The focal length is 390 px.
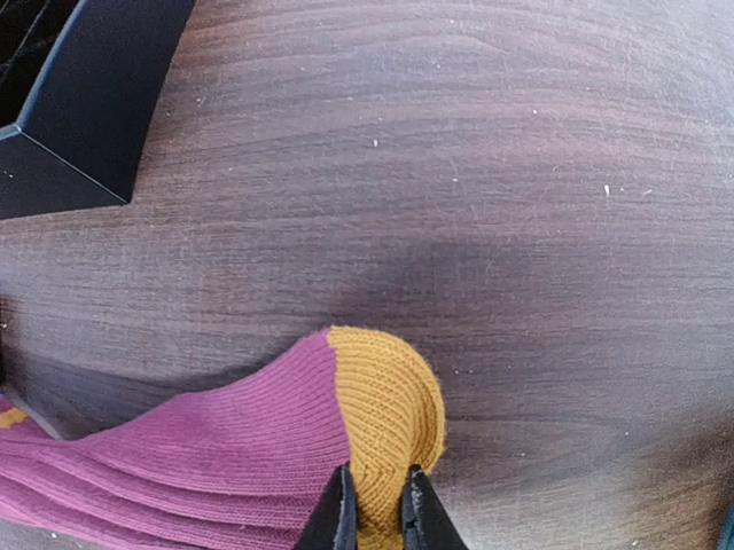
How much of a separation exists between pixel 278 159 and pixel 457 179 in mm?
78

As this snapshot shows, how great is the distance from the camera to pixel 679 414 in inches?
4.98

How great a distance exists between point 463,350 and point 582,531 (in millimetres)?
97

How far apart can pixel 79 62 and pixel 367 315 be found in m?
0.17

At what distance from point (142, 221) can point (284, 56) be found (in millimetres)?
111

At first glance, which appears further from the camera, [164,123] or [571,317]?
[164,123]

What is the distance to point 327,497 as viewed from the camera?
7.3 cm

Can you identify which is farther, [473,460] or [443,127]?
[443,127]

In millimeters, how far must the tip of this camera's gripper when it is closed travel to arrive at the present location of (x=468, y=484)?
57

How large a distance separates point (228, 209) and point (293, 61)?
3.38 inches

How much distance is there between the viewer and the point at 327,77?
0.17 m

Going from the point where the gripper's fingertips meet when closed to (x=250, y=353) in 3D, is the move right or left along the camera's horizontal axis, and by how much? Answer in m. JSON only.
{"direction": "left", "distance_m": 0.050}

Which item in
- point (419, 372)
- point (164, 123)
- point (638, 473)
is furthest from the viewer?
point (164, 123)

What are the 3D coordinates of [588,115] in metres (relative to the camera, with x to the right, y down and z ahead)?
(0.106, -0.077, 0.160)

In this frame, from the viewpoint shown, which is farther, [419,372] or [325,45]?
[325,45]

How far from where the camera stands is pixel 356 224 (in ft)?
0.51

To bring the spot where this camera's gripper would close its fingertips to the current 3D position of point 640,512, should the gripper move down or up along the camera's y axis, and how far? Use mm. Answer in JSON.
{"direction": "down", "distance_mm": 50}

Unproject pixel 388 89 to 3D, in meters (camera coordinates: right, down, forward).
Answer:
(0.007, -0.086, 0.169)

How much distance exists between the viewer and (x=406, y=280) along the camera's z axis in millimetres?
149

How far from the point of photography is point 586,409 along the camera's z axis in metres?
0.13

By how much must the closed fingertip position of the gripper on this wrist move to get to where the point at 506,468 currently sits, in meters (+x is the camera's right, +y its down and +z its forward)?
(0.049, 0.020, 0.038)

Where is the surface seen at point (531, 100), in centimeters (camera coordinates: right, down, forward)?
(7.6, -8.3, 16.3)

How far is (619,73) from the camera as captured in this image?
166mm

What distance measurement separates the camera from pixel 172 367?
14.7cm

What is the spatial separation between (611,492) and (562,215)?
120 mm

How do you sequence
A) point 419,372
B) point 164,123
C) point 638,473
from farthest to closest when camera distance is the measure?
point 164,123
point 638,473
point 419,372

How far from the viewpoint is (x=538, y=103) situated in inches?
6.41
